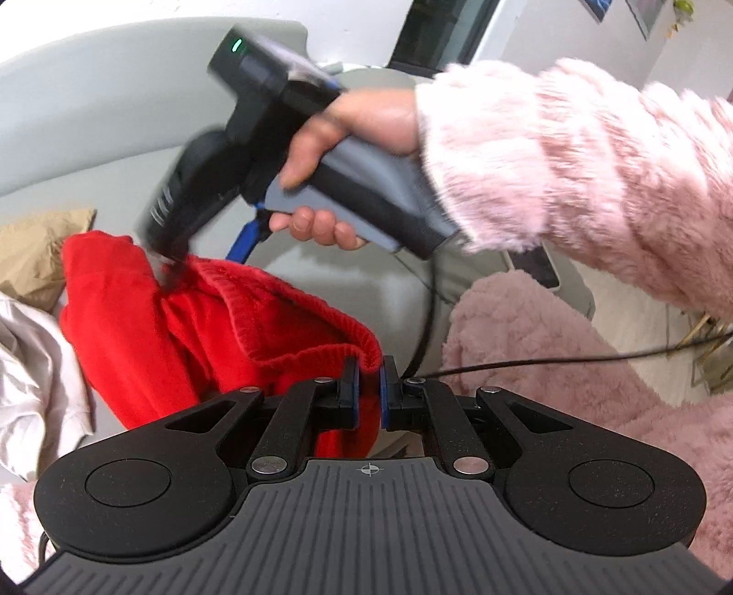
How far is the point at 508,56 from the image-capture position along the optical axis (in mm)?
1051

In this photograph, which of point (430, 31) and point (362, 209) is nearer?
point (362, 209)

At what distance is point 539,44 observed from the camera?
40.93 inches

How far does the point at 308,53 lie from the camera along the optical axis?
738 mm

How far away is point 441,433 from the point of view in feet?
0.247

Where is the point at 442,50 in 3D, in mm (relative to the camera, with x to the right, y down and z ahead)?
(268, -964, 1111)

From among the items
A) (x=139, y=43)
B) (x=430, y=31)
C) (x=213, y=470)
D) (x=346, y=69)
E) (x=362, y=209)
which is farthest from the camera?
(x=430, y=31)

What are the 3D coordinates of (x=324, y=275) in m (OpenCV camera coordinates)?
(-0.065, -0.015, 0.424)

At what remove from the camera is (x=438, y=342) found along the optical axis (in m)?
0.403

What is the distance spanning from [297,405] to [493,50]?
57.28 inches

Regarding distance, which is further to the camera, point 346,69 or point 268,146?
point 346,69

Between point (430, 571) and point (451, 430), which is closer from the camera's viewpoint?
point (430, 571)

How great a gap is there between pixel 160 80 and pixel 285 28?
0.304 meters

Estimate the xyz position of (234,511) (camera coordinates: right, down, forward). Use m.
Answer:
(-0.026, 0.041, 0.048)

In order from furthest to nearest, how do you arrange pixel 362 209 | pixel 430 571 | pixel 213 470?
pixel 362 209 → pixel 213 470 → pixel 430 571

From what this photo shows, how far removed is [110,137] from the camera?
1.483 feet

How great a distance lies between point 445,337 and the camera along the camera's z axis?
0.411 m

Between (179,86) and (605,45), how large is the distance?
194.9 centimetres

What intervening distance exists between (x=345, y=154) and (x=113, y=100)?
23.54 inches

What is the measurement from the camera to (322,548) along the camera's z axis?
0.135 ft

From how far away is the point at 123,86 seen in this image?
41.7cm

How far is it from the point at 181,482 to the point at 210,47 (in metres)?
0.738

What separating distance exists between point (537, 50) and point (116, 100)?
58.94 inches
